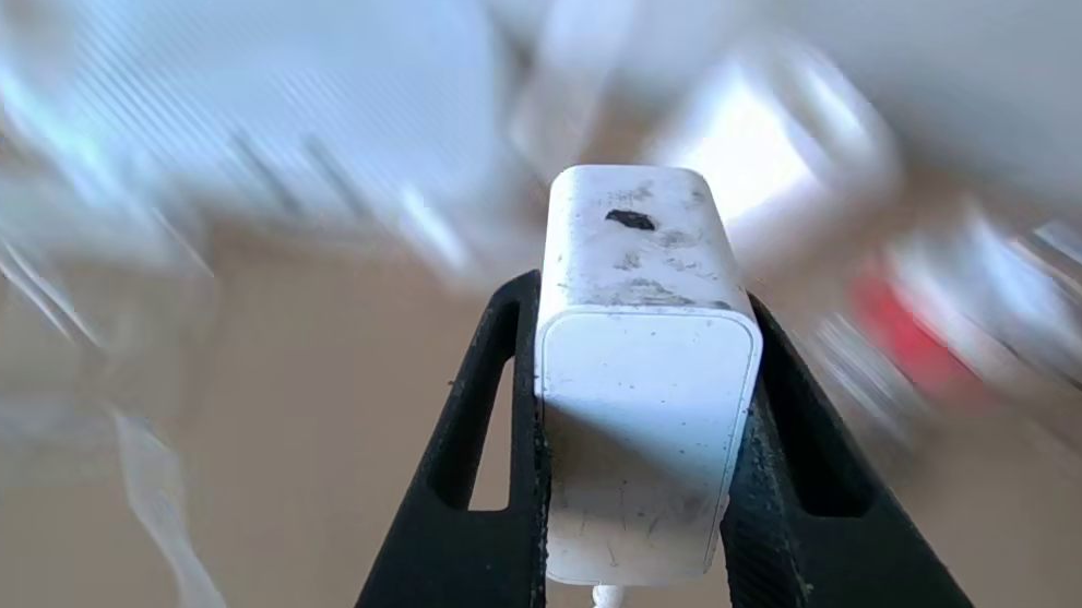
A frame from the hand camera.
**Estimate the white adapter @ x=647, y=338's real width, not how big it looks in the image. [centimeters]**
About 3.0 centimeters.

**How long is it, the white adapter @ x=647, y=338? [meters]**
Best guess, 0.071 meters.

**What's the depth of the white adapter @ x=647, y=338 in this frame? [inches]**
It's about 3.7 inches away.

